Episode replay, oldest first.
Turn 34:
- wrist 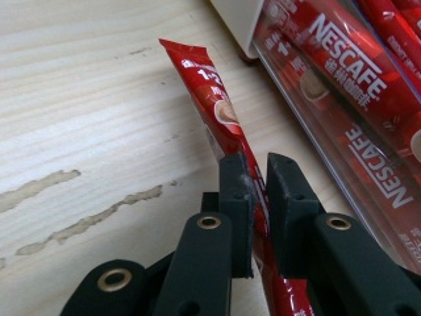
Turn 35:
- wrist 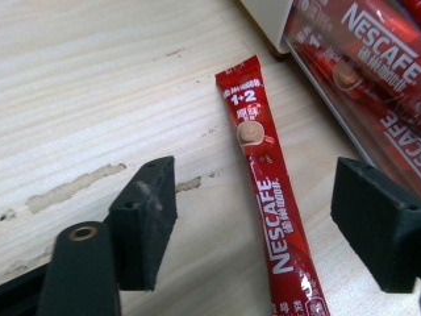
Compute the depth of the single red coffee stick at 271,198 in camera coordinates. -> about 12.3 centimeters
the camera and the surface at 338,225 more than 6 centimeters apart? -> yes
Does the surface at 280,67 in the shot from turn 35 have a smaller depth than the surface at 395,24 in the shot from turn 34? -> no
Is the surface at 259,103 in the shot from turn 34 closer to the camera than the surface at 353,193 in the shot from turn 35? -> no
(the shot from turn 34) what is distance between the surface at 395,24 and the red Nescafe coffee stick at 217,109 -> about 7.2 centimeters
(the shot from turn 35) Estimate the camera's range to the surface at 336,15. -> about 11.6 centimeters
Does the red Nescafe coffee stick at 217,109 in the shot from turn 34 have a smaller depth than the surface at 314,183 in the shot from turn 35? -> yes
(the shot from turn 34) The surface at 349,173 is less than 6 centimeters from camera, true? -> no
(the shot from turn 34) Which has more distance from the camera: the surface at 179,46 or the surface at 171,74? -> the surface at 171,74
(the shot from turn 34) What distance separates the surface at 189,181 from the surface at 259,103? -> about 6.3 centimeters
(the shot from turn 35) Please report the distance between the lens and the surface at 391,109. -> about 11.4 centimeters
